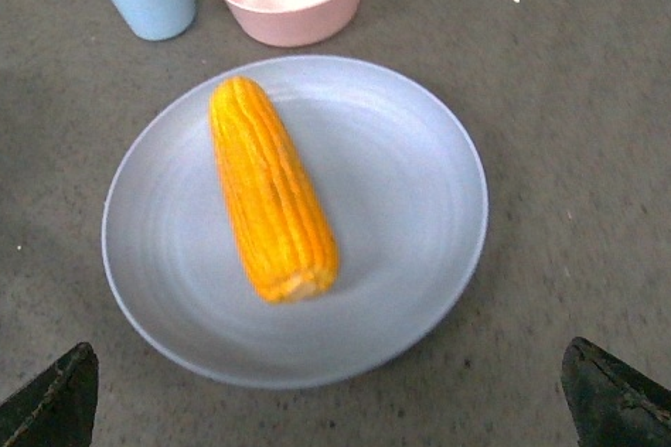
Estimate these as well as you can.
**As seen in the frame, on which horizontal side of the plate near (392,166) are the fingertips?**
left

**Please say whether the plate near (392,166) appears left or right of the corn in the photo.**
right

